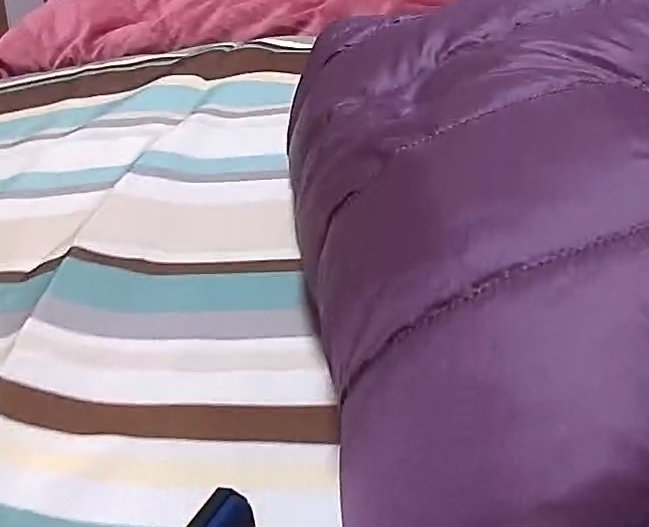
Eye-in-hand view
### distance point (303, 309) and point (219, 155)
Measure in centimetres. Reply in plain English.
Between point (303, 309) and point (219, 155), the distance is 14.2 centimetres.

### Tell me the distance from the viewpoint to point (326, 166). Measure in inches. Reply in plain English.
The camera sees point (326, 166) at a depth of 8.3 inches.

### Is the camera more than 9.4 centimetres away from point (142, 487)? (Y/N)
Y

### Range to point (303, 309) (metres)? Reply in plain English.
Looking through the camera, point (303, 309) is about 0.251 metres away.

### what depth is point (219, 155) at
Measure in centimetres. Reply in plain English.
The z-distance from the camera to point (219, 155) is 35.5 centimetres.

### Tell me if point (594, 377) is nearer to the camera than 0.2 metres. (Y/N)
Y

